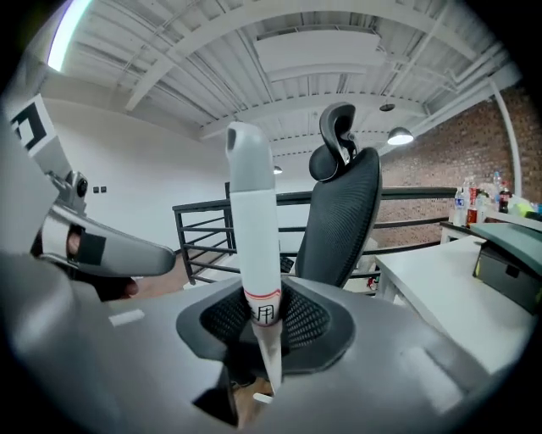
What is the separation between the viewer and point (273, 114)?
224.1 cm

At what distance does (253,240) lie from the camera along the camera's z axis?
0.070m

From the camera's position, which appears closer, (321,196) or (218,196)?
(321,196)

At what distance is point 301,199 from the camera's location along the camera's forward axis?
0.764 m

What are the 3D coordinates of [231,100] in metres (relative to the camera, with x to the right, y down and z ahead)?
(-0.767, -2.300, 2.025)

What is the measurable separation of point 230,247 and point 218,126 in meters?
2.749

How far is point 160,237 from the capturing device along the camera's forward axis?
76.66 inches

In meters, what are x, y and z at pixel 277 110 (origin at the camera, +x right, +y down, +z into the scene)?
(0.160, -2.128, 2.205)

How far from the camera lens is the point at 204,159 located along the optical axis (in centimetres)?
301.7

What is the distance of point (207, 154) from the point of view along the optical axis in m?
3.109

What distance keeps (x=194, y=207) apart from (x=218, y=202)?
29.0 cm

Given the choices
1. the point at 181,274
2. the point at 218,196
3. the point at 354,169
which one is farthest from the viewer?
the point at 218,196

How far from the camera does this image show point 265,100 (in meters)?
2.160

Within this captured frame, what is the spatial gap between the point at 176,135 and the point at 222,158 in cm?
165.3

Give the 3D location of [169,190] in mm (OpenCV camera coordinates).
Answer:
(-1989, -476, 2152)

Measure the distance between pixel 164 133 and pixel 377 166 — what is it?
322.5 cm

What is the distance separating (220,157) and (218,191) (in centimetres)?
107.4

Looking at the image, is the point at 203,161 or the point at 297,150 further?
the point at 297,150

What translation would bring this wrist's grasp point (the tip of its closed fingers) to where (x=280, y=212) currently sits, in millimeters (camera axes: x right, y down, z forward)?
(492, -134, 5432)

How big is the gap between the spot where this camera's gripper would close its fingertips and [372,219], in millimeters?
133

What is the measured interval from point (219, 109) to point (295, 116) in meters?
1.886

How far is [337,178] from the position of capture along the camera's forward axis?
12.06 inches

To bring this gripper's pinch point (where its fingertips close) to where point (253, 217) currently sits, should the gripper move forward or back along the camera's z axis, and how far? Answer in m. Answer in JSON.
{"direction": "back", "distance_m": 0.036}

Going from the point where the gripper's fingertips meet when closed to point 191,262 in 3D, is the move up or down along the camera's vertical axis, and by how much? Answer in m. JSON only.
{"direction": "down", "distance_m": 0.442}

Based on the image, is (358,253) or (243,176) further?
(358,253)

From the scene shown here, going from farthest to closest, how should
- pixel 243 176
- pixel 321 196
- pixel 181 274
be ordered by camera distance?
pixel 181 274, pixel 321 196, pixel 243 176

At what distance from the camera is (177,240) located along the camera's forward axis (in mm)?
2315
